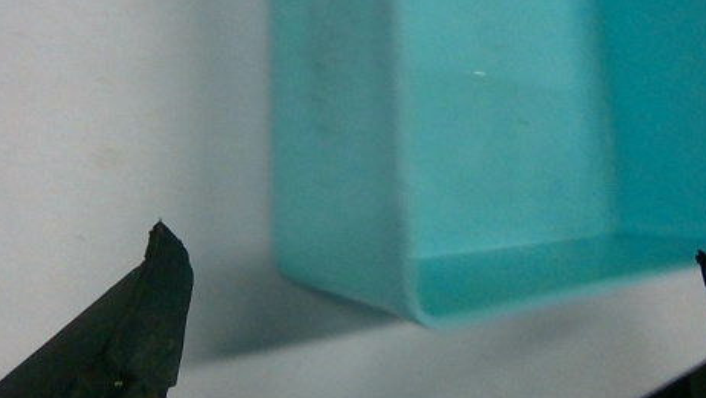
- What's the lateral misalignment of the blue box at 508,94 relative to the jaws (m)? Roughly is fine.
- It's 0.06m to the right.
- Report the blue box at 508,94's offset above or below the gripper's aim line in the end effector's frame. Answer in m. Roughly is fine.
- It's 0.11m down.
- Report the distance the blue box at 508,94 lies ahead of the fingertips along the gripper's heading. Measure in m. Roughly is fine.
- Around 0.27m forward.
